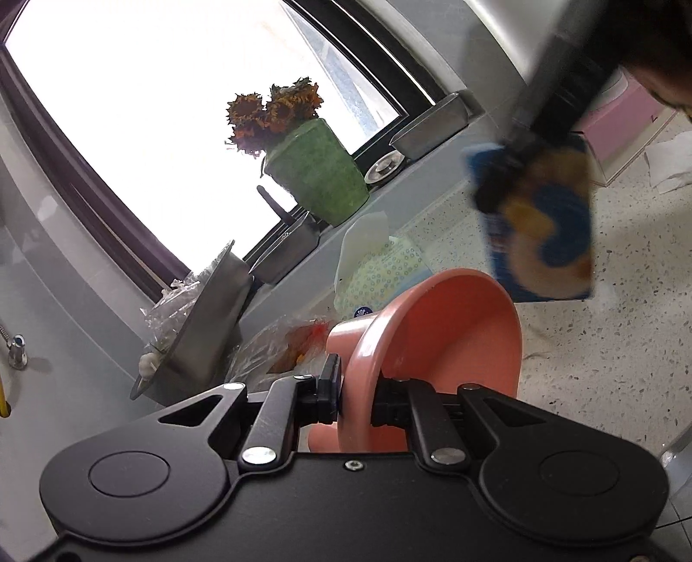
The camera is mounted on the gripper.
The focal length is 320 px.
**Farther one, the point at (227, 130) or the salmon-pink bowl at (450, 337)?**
the point at (227, 130)

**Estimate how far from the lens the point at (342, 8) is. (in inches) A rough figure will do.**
17in

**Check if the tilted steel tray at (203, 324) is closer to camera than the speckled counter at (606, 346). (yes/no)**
no

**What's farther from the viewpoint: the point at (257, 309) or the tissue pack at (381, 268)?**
the point at (257, 309)

